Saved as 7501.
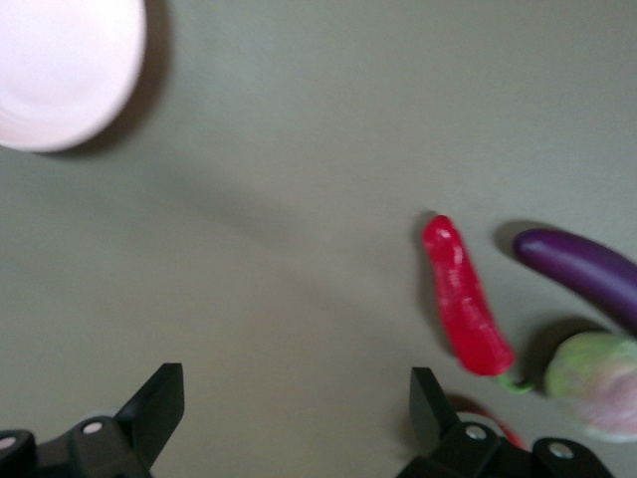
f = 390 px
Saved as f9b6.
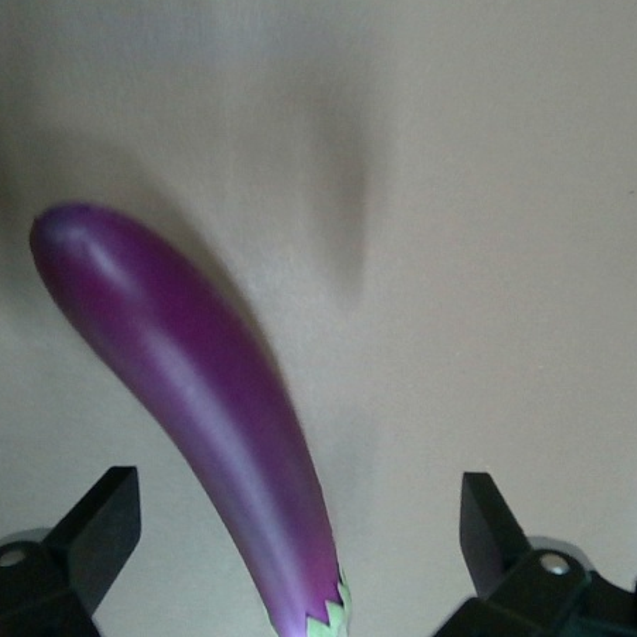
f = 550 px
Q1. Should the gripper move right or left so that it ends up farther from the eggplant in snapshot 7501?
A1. left

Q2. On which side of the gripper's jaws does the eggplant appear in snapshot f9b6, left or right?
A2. left

